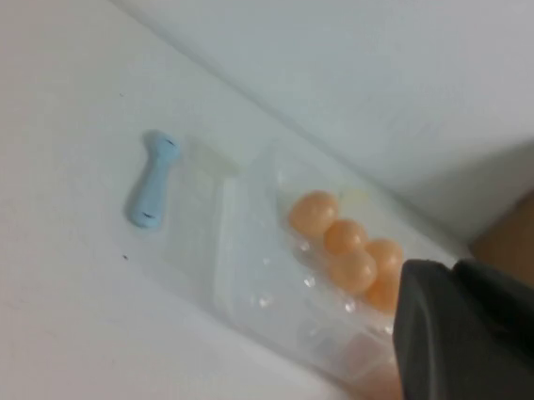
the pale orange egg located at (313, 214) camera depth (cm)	56
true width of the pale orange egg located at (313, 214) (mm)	39
